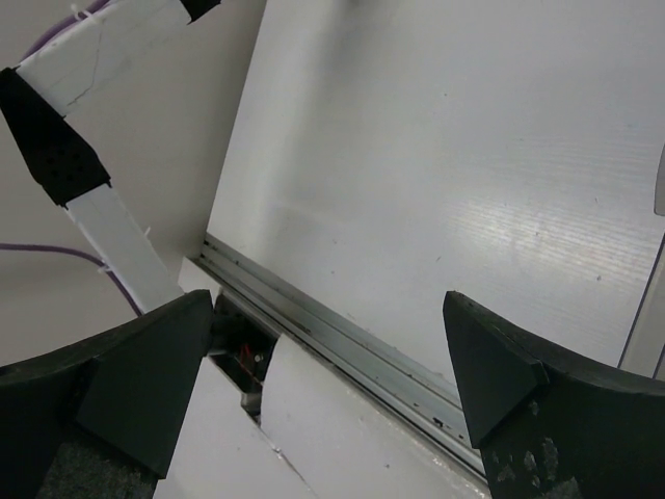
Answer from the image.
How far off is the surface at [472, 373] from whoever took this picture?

115 mm

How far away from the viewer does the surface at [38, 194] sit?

688 mm

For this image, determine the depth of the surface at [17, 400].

61 mm

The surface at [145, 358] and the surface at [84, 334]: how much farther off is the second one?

692 mm

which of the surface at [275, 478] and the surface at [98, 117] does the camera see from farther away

the surface at [98, 117]

